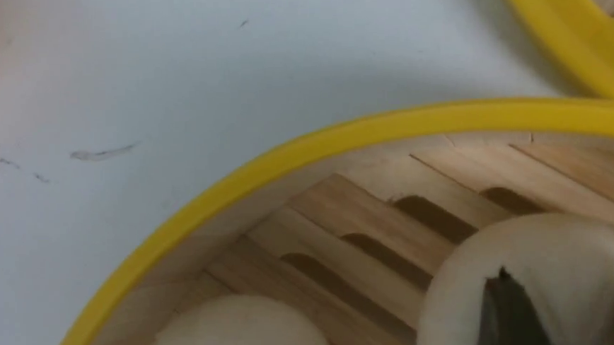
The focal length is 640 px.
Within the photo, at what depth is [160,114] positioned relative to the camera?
0.711 ft

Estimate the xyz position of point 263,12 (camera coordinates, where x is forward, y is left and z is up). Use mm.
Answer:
(206, 14, 51)

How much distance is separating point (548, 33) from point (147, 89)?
0.426 ft

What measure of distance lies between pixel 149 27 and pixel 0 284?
4.22 inches

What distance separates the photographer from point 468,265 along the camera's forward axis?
13.0cm

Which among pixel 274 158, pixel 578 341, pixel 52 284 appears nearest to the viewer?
pixel 578 341

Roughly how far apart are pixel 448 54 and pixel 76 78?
130mm

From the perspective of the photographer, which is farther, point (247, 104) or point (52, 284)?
point (52, 284)

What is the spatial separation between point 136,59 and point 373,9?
8.4 centimetres

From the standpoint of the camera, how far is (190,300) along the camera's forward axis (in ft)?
0.576

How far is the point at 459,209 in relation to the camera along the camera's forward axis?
15.5 centimetres

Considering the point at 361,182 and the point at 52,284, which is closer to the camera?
the point at 361,182

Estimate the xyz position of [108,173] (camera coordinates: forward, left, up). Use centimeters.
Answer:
(22.2, 6.8, 0.0)

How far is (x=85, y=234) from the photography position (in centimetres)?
22.4

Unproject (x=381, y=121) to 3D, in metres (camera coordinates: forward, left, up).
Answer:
(0.124, -0.015, 0.010)

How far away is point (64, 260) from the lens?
0.741 ft

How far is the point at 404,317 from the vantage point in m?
0.159

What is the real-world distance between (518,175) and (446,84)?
0.044 meters

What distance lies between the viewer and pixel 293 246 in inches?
6.66

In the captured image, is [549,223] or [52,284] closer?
[549,223]

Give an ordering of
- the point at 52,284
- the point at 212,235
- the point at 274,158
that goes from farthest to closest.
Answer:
the point at 52,284 > the point at 212,235 > the point at 274,158

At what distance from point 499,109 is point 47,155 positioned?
17.2 centimetres

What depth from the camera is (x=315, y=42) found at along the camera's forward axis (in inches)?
7.85
